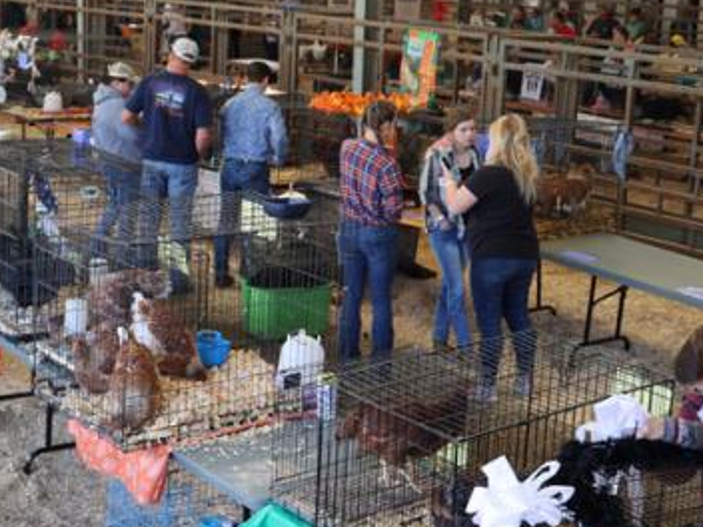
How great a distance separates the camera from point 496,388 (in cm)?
581

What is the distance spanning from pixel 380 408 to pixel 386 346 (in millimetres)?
3348

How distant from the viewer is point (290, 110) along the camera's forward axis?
13.1 m

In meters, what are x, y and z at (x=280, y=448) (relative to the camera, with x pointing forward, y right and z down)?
(5.24, -0.28, 0.73)

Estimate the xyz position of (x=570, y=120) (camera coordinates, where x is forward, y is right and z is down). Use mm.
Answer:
(11307, 1844, -1215)

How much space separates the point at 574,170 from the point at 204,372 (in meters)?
5.53

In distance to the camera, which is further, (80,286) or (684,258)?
(684,258)

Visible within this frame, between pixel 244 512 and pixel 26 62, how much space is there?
35.1ft

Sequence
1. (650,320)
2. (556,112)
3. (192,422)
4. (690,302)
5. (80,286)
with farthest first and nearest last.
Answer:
(556,112) > (650,320) > (690,302) > (80,286) > (192,422)

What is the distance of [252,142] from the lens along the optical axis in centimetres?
939

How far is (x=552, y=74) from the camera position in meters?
10.6

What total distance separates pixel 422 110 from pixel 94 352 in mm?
7983

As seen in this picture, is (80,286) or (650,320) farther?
(650,320)

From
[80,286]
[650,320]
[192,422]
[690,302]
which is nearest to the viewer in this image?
[192,422]

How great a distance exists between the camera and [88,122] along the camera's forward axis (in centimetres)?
1245

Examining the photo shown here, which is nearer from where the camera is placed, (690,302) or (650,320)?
(690,302)

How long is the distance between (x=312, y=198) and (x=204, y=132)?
111 cm

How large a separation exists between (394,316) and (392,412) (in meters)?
5.43

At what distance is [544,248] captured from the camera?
30.3 feet

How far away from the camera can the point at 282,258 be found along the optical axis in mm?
8329

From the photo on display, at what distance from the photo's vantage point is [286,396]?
5.68 meters

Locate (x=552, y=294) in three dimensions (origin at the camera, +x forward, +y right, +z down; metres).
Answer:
(10.79, 1.61, 0.24)

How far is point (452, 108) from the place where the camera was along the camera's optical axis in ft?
42.4
